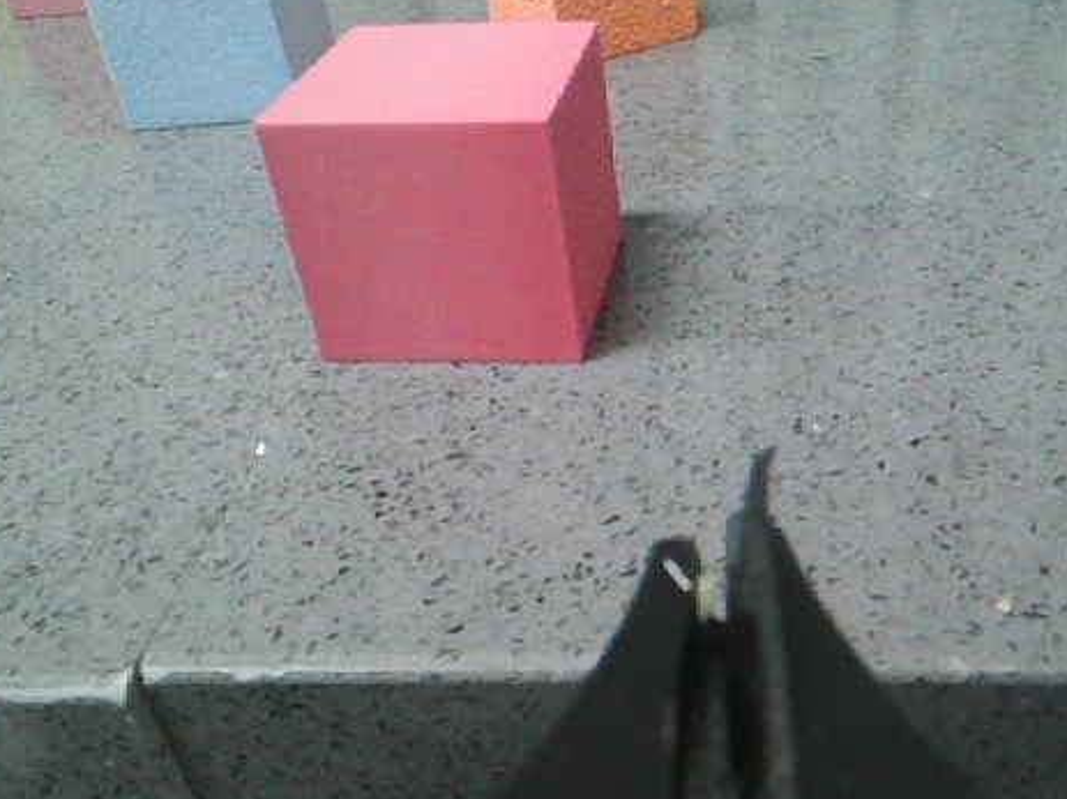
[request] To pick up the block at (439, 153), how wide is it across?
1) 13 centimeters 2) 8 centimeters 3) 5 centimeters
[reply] 2
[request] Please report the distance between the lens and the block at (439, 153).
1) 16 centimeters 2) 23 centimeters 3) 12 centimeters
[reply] 2
